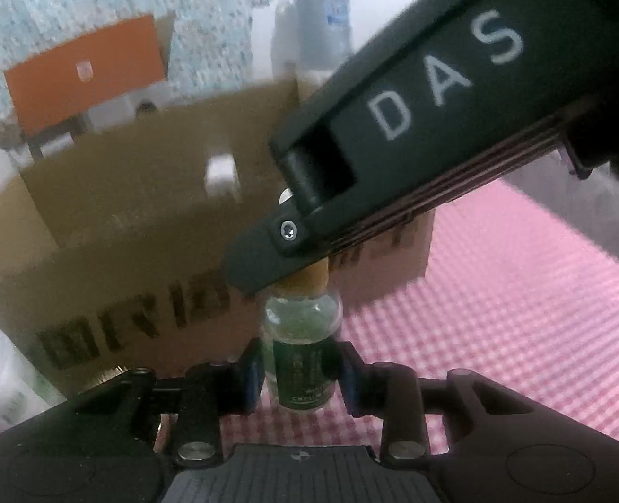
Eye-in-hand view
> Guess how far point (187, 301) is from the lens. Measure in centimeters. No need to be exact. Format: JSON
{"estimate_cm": 18}
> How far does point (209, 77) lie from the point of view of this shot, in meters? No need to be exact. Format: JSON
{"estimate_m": 1.50}
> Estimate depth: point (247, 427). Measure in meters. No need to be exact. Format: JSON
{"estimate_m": 0.18}
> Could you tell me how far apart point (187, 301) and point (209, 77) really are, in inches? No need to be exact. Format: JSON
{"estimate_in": 64}
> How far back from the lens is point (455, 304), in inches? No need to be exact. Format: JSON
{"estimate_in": 9}
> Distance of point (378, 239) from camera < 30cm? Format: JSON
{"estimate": true}
